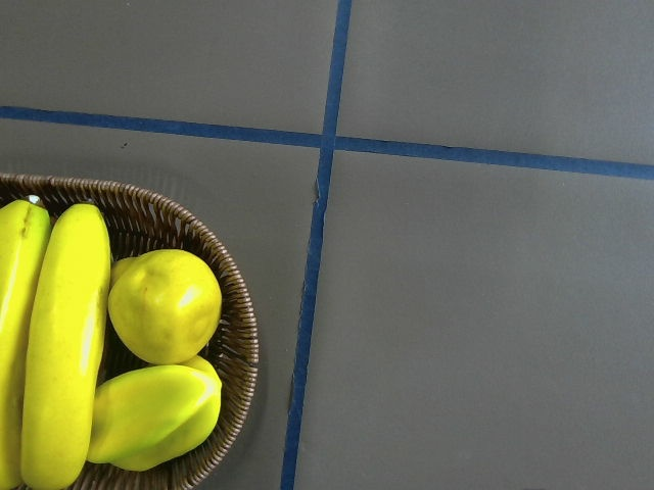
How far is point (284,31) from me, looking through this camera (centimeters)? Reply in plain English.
Point (284,31) is at a depth of 35.7 centimeters.

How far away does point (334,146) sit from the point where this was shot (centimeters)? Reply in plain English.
The range from the camera to point (334,146) is 35.4 centimeters.

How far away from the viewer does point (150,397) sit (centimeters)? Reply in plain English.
Seen from the camera, point (150,397) lies at a depth of 29.3 centimeters.

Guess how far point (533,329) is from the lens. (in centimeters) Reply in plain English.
The z-distance from the camera to point (533,329) is 34.0 centimeters.

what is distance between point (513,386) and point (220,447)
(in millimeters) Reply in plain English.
A string stretched from point (513,386) to point (220,447) would measure 210 millimeters.

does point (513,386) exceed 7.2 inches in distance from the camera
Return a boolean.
true

